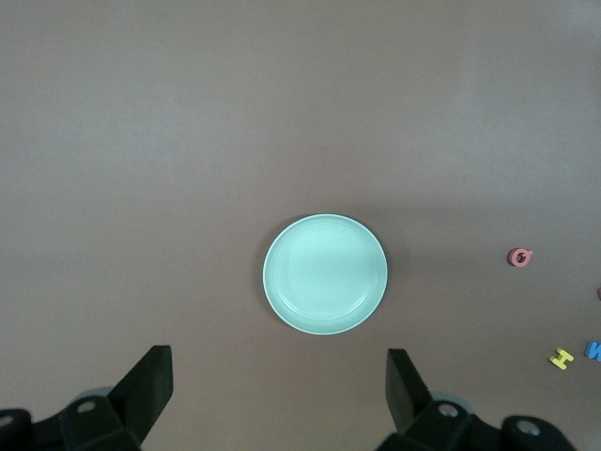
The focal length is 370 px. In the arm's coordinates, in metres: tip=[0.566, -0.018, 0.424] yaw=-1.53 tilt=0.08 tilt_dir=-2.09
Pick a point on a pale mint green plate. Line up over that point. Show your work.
Pale mint green plate: at (324, 270)
Spot straight below the gripper: (278, 235)
Offset right in the picture ≈ 0.073 m
Offset up in the picture ≈ -0.063 m
Picture right, in the arm's axes = (cos(yaw), sin(yaw)) = (cos(-1.53), sin(-1.53)) = (0.041, -0.999)
Picture up, in the arm's axes = (-sin(yaw), cos(yaw)) = (0.999, 0.041)
Move = offset right × picture right + offset up × picture up = 0.073 × (0.041, -0.999) + (-0.063) × (0.999, 0.041) = (-0.060, -0.076) m
New position = tip + move = (0.566, -0.018) + (-0.060, -0.076) = (0.506, -0.094) m
Length of the move = √((-0.060)² + (-0.076)²) = 0.097 m
Lined up already (within 0.02 m)? 0.097 ≥ 0.02, so no
